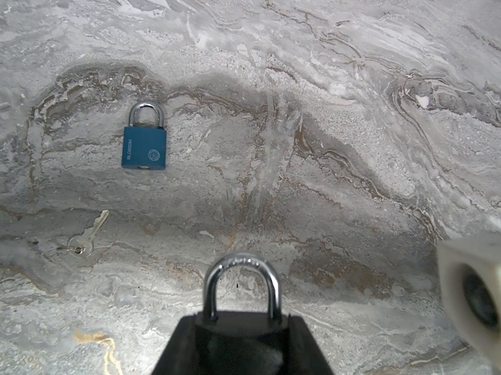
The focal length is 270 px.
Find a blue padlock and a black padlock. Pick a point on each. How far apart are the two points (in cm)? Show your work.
Blue padlock: at (143, 155), depth: about 23.8 cm
Black padlock: at (241, 339), depth: about 7.7 cm
Offset in the image plane: about 11.1 cm
Depth offset = 23.8 - 7.7 = 16.1 cm
Straight-line distance = sqrt(offset in the image plane^2 + depth offset^2) = sqrt(11.1^2 + 16.1^2) = 19.6 cm
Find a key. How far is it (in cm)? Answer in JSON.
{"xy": [80, 247], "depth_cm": 22.2}
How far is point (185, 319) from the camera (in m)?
0.090
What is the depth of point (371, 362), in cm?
26.8
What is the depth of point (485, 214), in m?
0.344
